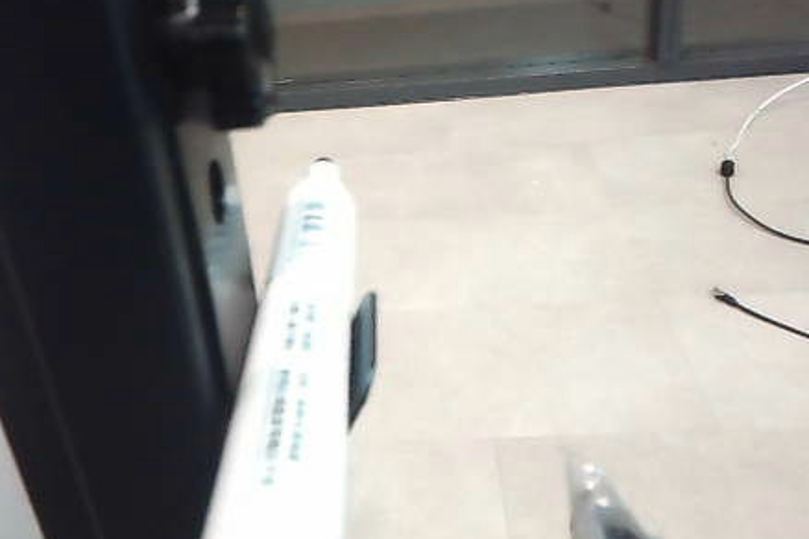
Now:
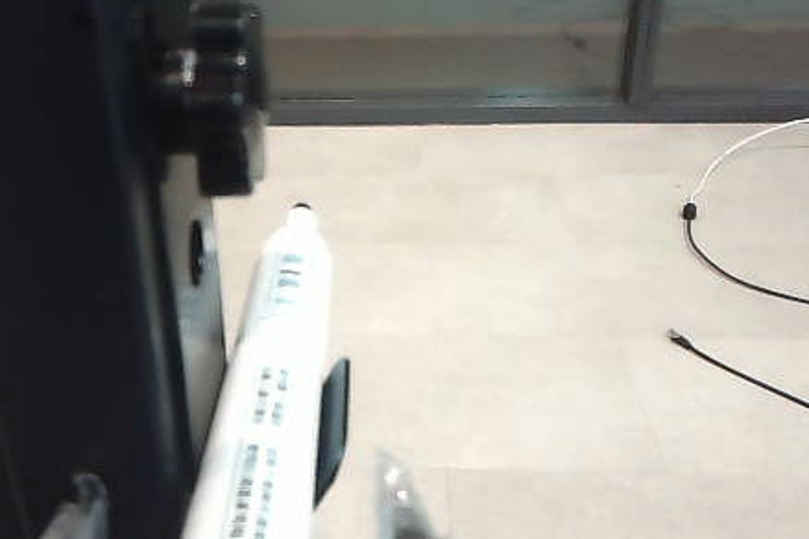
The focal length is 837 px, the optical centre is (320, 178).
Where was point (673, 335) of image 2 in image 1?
[718, 293]
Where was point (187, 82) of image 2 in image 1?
[192, 17]
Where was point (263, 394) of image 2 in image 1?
[292, 325]
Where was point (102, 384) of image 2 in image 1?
[136, 316]
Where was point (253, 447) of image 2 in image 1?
[285, 372]
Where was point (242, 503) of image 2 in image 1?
[277, 419]
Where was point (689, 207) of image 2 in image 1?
[727, 164]
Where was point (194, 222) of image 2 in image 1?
[213, 162]
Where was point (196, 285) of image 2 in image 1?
[220, 224]
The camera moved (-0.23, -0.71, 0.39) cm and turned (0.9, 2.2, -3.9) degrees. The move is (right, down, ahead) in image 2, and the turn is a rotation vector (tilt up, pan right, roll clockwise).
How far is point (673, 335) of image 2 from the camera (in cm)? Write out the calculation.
Match in image 1: (718, 293)
Lens distortion: small
With the camera's turn undone = (718, 293) rotated by (-0.9, -2.2, 3.9) degrees = (671, 330)
Disparity in y = 330 − 335 = -5 px, too small to triangulate
Depth ≈ 143.6 cm
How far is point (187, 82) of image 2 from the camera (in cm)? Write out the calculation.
Match in image 1: (192, 17)
Lens distortion: small
With the camera's turn undone = (192, 17) rotated by (-0.9, -2.2, 3.9) degrees = (170, 20)
Disparity in y = 20 − 82 = -62 px
Pixels from centre = 20 − 178 = -158 px
Depth = (focal length × move down − pixels from centre × move ahead) ÷ disparity = (837 × (-0.71) − (-158) × 0.39) ÷ (-62) = (-594.27 − (-61.62)) ÷ (-62) = -532.65 ÷ (-62) = 8.6 cm
